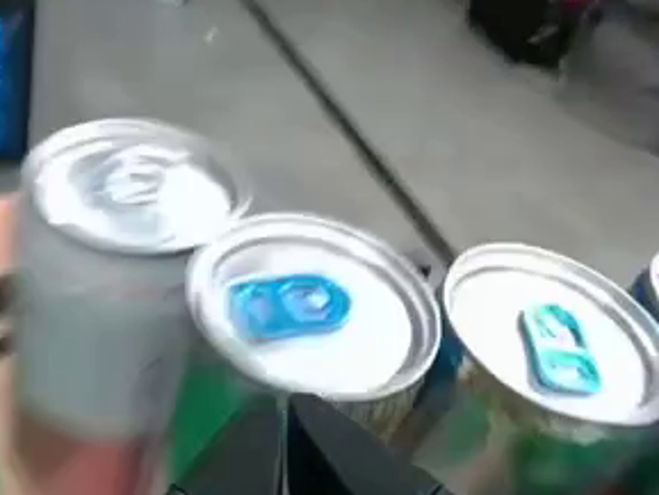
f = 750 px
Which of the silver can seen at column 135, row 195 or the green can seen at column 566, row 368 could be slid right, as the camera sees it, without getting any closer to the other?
The green can

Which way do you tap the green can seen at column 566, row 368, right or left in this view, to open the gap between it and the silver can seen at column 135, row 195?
Right

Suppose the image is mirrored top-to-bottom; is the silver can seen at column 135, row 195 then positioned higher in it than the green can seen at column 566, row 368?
No

